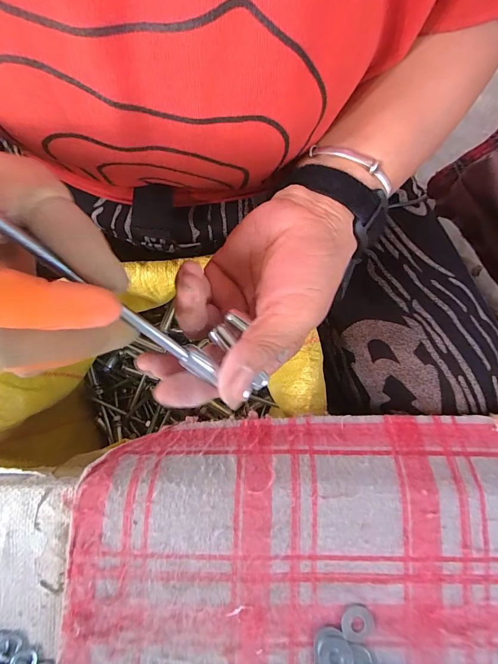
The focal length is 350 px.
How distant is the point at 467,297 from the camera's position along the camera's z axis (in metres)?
0.277

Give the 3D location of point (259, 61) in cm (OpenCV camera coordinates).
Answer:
(0.5, -12.7, 16.3)

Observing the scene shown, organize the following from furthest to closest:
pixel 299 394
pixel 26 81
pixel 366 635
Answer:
pixel 299 394, pixel 366 635, pixel 26 81

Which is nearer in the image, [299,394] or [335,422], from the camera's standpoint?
[335,422]

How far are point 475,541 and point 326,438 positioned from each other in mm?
100

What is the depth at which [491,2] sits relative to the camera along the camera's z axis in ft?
0.655

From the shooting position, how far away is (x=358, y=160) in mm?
214

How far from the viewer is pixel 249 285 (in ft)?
0.735

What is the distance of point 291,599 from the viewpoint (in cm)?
20.0

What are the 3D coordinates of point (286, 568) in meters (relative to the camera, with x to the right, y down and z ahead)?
(0.022, 0.138, 0.202)

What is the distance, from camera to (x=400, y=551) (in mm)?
203

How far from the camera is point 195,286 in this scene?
172 mm

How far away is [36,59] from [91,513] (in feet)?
0.777

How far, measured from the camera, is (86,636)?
0.195 m

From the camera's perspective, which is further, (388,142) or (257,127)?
(388,142)

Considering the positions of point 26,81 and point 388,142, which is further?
point 388,142

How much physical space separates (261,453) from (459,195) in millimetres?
521

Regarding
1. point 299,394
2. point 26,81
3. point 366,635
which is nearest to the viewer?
point 26,81

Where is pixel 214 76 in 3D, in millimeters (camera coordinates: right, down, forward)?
(-16, -122, 166)

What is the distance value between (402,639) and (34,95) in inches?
13.84

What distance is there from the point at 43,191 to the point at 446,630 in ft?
1.003

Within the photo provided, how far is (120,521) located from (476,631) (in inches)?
8.39

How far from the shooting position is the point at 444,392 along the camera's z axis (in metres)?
0.262
